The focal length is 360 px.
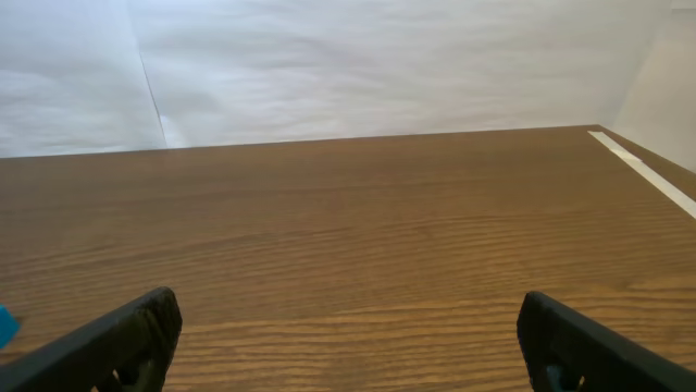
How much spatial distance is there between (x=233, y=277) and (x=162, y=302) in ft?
0.889

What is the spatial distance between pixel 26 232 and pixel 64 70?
259 mm

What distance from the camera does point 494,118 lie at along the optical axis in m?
0.645

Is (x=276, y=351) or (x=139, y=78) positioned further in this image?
(x=139, y=78)

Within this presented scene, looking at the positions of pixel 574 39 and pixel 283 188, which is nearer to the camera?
pixel 283 188

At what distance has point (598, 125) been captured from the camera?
67.0cm

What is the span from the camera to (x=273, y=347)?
28.3cm

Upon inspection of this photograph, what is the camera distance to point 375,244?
38.8 cm

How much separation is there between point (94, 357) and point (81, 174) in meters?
0.588

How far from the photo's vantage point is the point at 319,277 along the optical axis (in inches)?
13.71

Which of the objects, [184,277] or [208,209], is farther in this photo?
[208,209]

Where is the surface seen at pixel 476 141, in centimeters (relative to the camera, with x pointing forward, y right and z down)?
(61.1, 22.4, -10.1)

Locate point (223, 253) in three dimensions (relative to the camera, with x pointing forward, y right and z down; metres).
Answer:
(0.381, -0.131, 0.057)

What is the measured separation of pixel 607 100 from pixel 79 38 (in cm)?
87.6

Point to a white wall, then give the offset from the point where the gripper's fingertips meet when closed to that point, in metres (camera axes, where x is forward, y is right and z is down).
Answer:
[348, 65], offset (0.470, 0.003, -0.245)

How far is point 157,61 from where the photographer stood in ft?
1.754

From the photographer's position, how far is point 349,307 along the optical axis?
31.6cm

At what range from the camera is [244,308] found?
1.040ft
